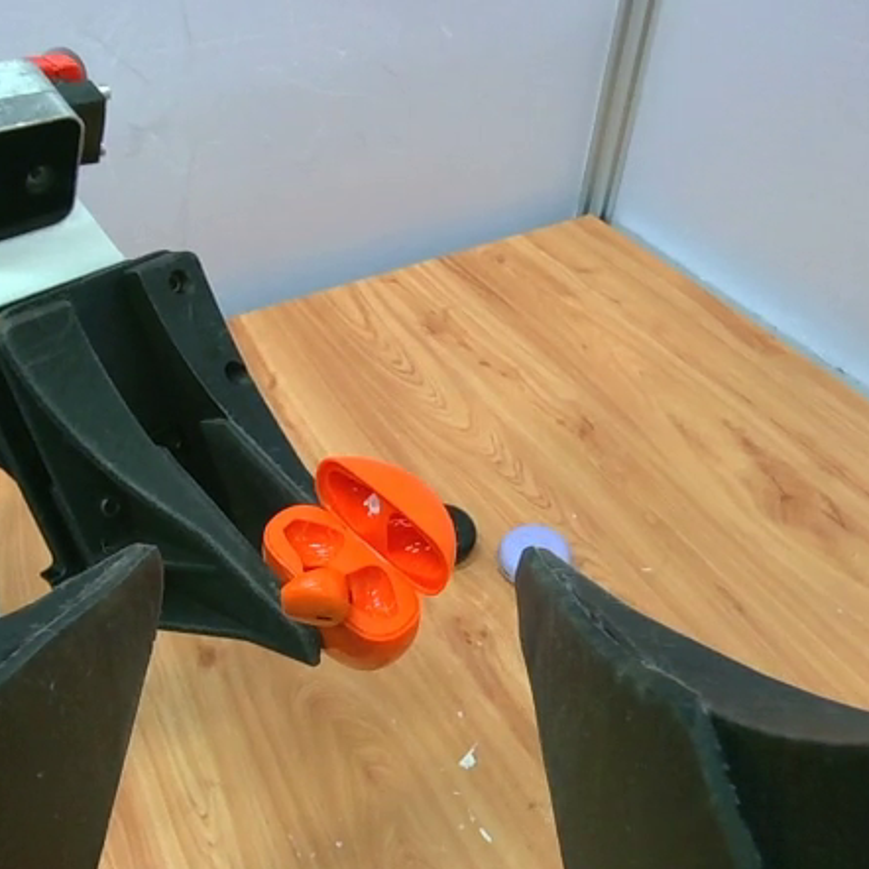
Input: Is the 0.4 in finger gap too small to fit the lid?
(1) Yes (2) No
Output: (1)
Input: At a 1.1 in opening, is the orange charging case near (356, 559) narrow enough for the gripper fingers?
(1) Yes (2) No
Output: (2)
